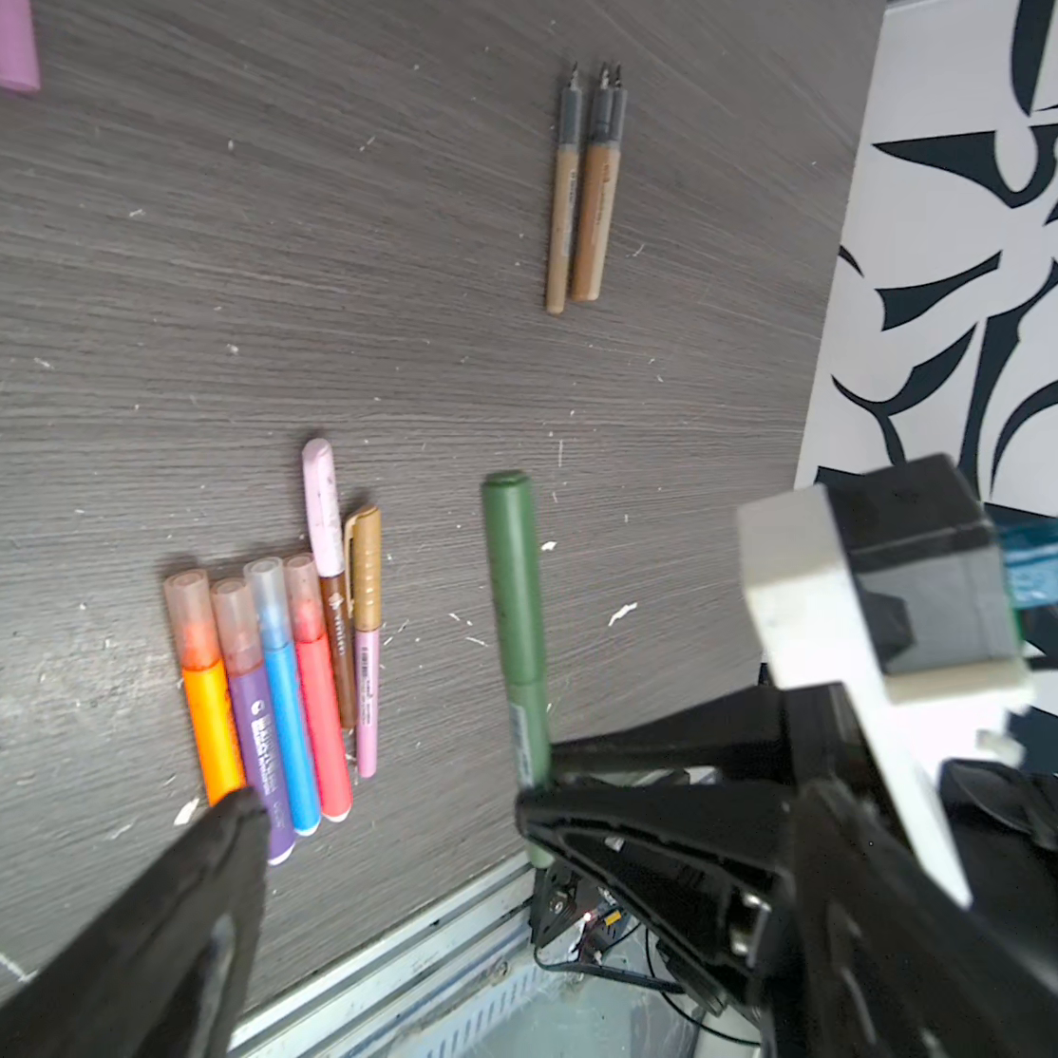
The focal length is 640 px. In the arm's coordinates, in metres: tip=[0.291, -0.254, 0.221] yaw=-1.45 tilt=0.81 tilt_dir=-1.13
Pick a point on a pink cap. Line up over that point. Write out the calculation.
Pink cap: pixel (321, 466)
Going straight down, the gripper lands at: (122, 511)
Error right in the picture ~ 0.074 m
Error up in the picture ~ 0.005 m
Picture right, in the arm's axes = (cos(yaw), sin(yaw)) = (cos(-1.45), sin(-1.45)) = (0.121, -0.993)
Picture up, in the arm's axes = (-sin(yaw), cos(yaw)) = (0.993, 0.121)
Move = error right * picture right + error up * picture up = 0.074 * (0.121, -0.993) + 0.005 * (0.993, 0.121) = (0.014, -0.073) m
Target = tip + move = (0.291, -0.254) + (0.014, -0.073) = (0.305, -0.327) m
Distance to move = sqrt(0.014**2 + (-0.073)**2) = 0.074 m
Lined up before the move (within 0.02 m)? 0.074 >= 0.02, so no
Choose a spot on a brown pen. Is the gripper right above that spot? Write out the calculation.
Brown pen: pixel (606, 114)
Going straight down, the gripper lands at: (122, 511)
Error right in the picture ~ 0.259 m
Error up in the picture ~ 0.167 m
Picture right, in the arm's axes = (cos(yaw), sin(yaw)) = (cos(-1.45), sin(-1.45)) = (0.121, -0.993)
Picture up, in the arm's axes = (-sin(yaw), cos(yaw)) = (0.993, 0.121)
Move = error right * picture right + error up * picture up = 0.259 * (0.121, -0.993) + 0.167 * (0.993, 0.121) = (0.197, -0.237) m
Target = tip + move = (0.291, -0.254) + (0.197, -0.237) = (0.488, -0.491) m
Distance to move = sqrt(0.197**2 + (-0.237)**2) = 0.308 m
Lined up (within 0.02 m)? 0.308 >= 0.02, so no
